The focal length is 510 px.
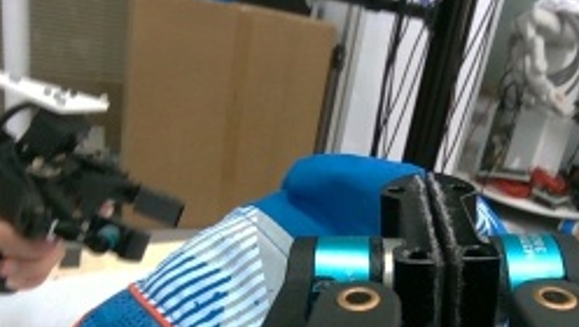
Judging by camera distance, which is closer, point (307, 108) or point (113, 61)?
point (307, 108)

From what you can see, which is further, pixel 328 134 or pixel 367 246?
pixel 328 134

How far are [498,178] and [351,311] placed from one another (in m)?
3.13

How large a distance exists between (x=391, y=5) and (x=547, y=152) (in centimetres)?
212.3

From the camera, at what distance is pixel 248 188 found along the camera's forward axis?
2.15 metres

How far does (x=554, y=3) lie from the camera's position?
2740 millimetres

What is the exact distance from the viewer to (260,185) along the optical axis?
7.099 ft

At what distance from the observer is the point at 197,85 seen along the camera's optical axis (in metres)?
1.95

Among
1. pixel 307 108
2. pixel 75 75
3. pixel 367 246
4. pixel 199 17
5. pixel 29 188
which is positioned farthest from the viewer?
pixel 75 75

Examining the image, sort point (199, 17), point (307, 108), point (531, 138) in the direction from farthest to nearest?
point (531, 138) → point (307, 108) → point (199, 17)

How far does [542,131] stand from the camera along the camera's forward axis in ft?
9.48

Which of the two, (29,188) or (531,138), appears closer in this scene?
(29,188)

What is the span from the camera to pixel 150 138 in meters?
1.97

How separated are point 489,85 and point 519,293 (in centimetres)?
342.2

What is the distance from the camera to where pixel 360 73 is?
78.91 inches

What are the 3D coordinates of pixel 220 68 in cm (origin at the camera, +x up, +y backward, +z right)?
(34.5, -195.8, -24.2)

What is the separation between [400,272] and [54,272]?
0.60 metres

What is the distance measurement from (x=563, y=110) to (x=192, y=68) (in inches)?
79.36

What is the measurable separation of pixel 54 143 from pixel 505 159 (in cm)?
313.4

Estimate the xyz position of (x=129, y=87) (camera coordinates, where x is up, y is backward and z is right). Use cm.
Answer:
(25.9, -189.3, -54.2)

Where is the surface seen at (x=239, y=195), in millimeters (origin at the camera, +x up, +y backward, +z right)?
(-133, -2150, -197)

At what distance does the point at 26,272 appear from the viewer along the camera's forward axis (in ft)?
1.41

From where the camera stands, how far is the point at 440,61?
1415 millimetres
